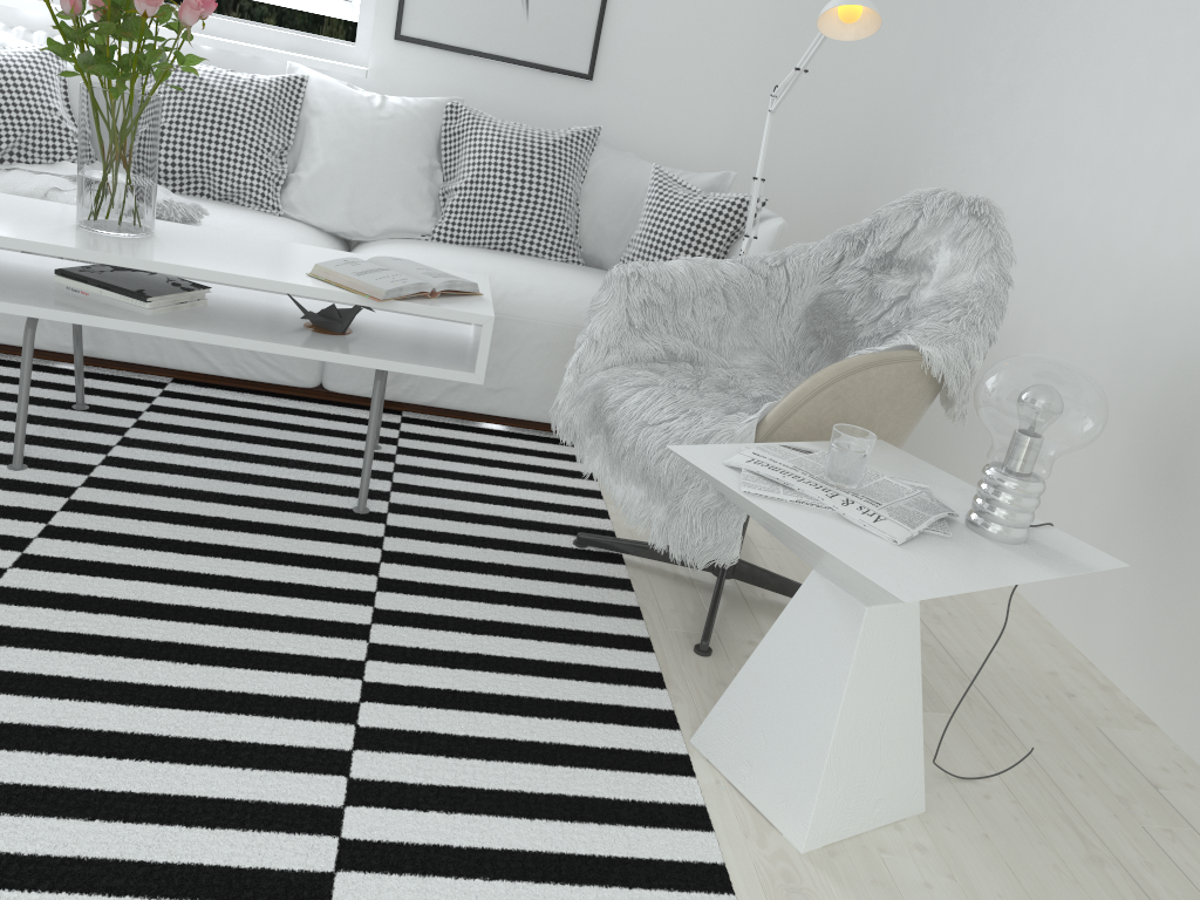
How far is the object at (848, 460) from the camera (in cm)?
159.8
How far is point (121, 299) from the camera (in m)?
2.368
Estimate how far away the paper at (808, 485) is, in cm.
161.4
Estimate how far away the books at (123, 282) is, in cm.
237.4
